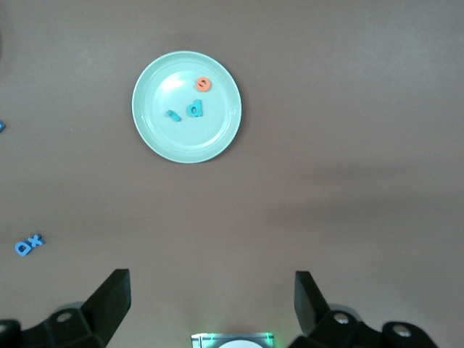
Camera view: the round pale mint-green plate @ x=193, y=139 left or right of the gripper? left
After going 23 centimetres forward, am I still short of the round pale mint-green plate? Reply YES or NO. YES
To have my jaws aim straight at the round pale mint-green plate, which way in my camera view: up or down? up
